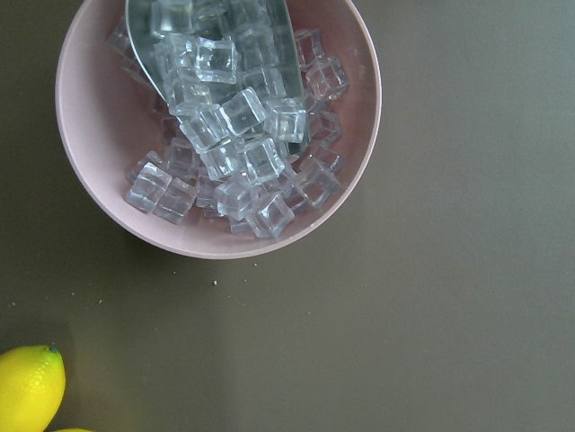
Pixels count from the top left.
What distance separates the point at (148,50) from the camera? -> I'd say 0.258 m.
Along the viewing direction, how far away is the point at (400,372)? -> It's 0.357 m away.
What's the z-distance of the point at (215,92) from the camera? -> Maybe 0.259 m.
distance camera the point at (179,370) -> Its depth is about 0.353 m.
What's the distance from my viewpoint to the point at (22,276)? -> Depth: 0.347 m.
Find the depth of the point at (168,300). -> Estimated at 0.350 m.
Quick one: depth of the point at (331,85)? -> Looks like 0.292 m.
